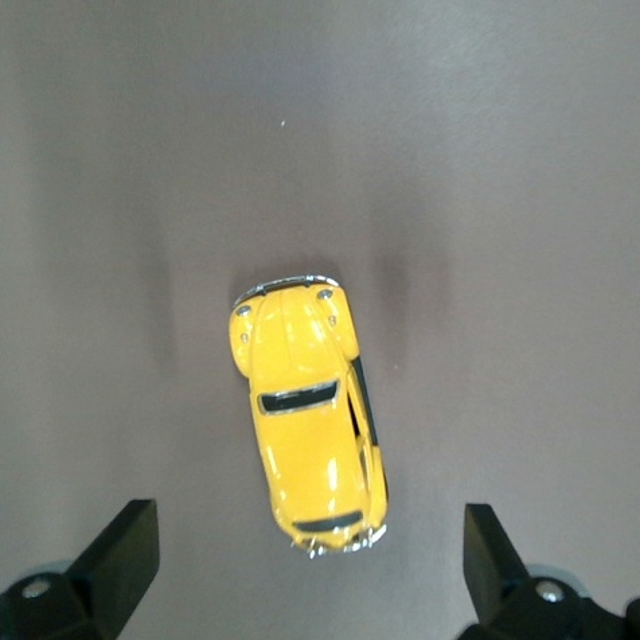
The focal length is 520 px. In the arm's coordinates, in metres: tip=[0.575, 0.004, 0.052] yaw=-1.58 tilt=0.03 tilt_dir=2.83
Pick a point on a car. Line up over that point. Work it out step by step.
Car: at (309, 426)
Where the gripper would land: (319, 485)
Gap right in the picture ≈ -0.003 m
Gap up in the picture ≈ 0.022 m
Picture right, in the arm's axes = (cos(yaw), sin(yaw)) = (cos(-1.58), sin(-1.58)) = (-0.009, -1.000)
Picture up, in the arm's axes = (-sin(yaw), cos(yaw)) = (1.000, -0.009)
Move = gap right × picture right + gap up × picture up = -0.003 × (-0.009, -1.000) + 0.022 × (1.000, -0.009) = (0.022, 0.003) m
Target = tip + move = (0.575, 0.004) + (0.022, 0.003) = (0.597, 0.007) m
Distance to move = √(0.022² + 0.003²) = 0.022 m
Lined up to begin with (within 0.02 m)? 0.022 ≥ 0.02, so no
